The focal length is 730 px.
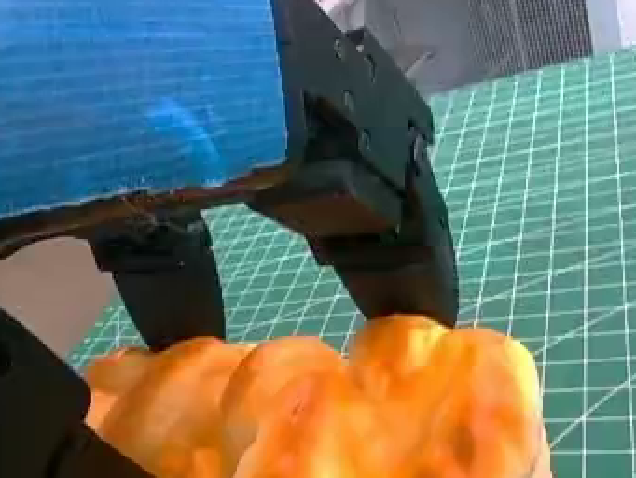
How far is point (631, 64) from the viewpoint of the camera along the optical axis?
29.7 centimetres

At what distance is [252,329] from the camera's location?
238 mm

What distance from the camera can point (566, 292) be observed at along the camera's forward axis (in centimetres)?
19.9

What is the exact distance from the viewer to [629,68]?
0.30 metres

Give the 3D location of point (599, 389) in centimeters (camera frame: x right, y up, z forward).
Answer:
(6.4, -3.4, 16.7)

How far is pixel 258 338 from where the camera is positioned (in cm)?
23.3

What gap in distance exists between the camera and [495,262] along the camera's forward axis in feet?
0.73

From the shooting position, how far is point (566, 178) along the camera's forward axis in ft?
0.81

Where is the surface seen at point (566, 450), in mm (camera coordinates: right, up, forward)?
(53, -45, 156)

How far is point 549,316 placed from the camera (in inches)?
7.63

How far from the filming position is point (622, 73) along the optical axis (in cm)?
29.4

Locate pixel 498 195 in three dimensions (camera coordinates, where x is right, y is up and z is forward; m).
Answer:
(0.060, 0.014, 0.253)
